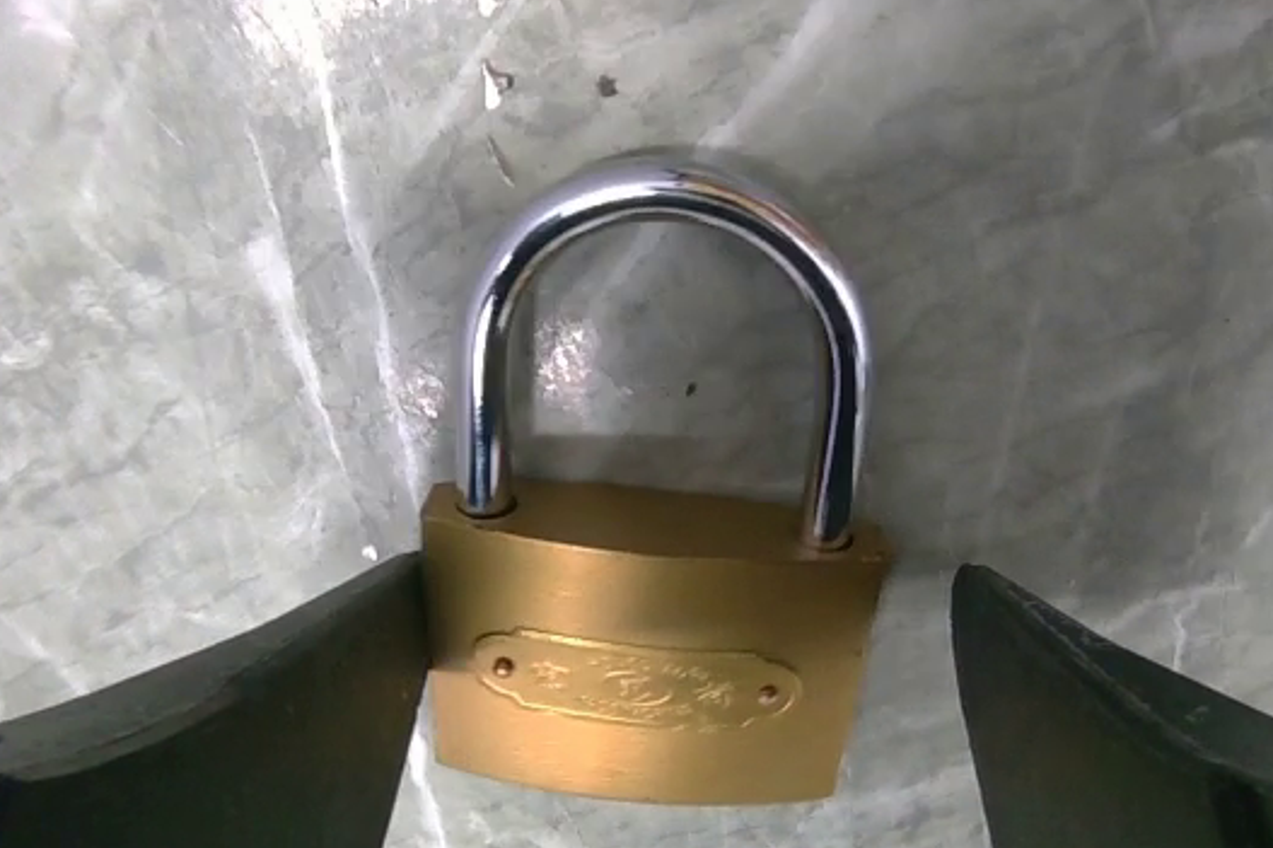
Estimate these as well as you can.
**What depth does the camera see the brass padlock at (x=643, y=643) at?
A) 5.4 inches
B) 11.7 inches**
A) 5.4 inches

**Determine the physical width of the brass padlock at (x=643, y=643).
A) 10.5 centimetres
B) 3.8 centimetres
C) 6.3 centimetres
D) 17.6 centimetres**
C) 6.3 centimetres

